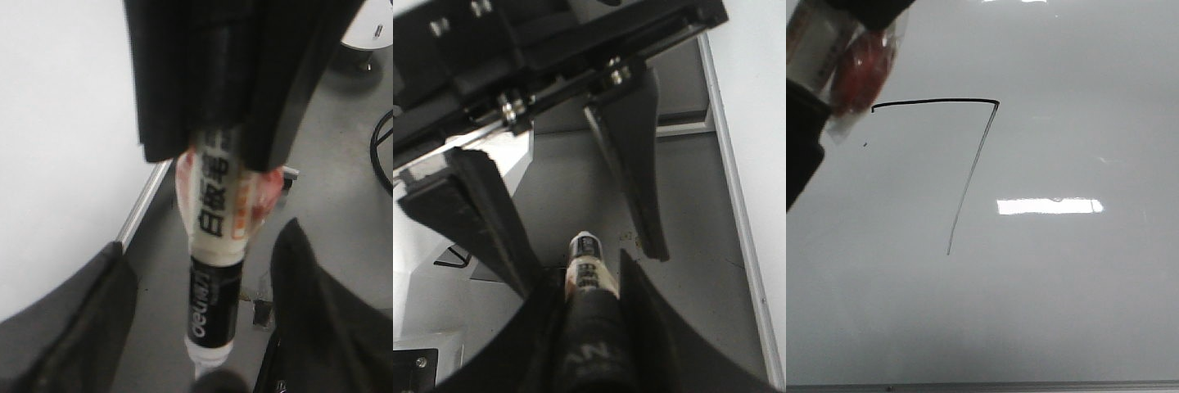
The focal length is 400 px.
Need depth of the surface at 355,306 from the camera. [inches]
About 3.3 inches
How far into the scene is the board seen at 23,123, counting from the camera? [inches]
About 13.9 inches
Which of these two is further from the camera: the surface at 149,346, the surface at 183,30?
The surface at 149,346
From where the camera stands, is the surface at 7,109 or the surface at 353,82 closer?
The surface at 7,109
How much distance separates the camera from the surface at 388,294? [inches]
About 44.7 inches
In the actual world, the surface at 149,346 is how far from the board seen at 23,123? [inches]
About 33.0 inches
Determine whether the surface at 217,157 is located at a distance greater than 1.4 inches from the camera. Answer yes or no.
Yes
